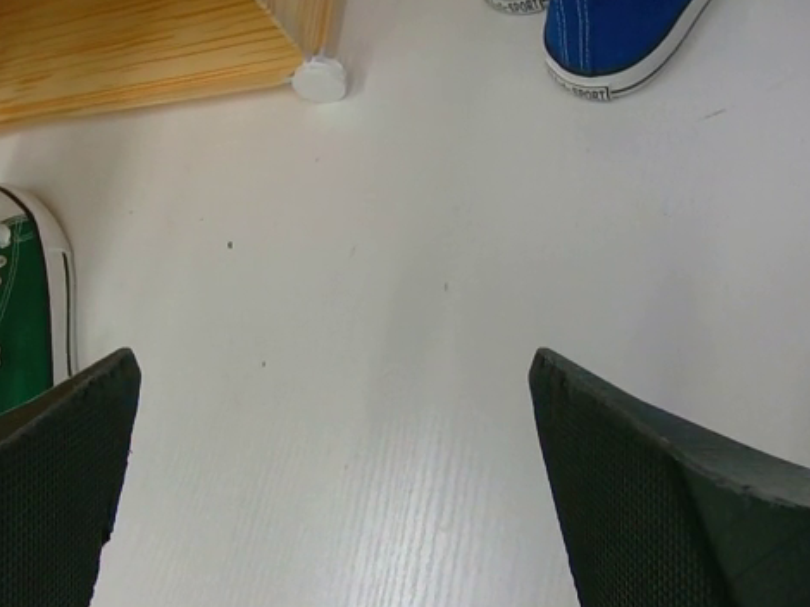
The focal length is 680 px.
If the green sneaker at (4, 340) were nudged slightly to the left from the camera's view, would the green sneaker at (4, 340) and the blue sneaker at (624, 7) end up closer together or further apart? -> further apart
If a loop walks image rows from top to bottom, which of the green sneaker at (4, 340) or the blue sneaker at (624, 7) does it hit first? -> the blue sneaker
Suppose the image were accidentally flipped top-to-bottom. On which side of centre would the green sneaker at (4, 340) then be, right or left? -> left
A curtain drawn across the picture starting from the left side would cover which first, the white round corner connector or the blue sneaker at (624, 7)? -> the white round corner connector
